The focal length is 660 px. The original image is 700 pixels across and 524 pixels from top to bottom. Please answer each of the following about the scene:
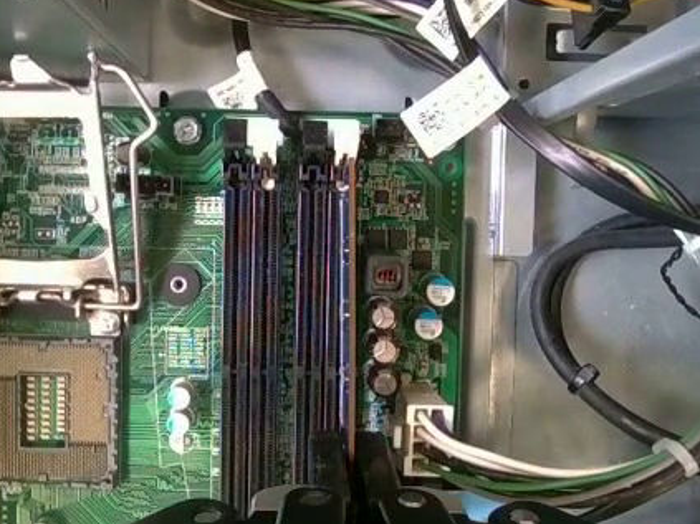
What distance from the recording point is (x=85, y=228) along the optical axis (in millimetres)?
180

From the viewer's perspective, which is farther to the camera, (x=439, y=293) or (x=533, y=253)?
(x=533, y=253)

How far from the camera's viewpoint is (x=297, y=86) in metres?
0.191

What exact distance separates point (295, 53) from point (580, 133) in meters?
0.083

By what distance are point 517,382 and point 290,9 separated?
129 mm

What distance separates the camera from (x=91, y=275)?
17.4cm

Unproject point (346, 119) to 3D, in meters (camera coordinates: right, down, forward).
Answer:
(-0.001, -0.040, 0.185)

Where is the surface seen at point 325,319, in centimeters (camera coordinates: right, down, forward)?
(-0.7, 1.5, 17.5)

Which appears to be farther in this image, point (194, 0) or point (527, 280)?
point (527, 280)

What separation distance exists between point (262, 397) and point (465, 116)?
93mm

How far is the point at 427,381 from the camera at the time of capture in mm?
190

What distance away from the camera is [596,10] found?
0.539ft

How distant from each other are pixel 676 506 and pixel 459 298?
96 mm

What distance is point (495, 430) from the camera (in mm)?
203

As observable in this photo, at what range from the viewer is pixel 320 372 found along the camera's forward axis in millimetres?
178

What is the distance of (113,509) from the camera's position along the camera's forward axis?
185 millimetres

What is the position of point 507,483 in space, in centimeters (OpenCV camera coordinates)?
(3.5, 5.0, 15.0)

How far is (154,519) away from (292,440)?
0.083m

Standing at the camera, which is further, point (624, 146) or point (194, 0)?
point (624, 146)

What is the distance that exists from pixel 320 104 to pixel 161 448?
110 millimetres

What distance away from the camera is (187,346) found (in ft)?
0.603
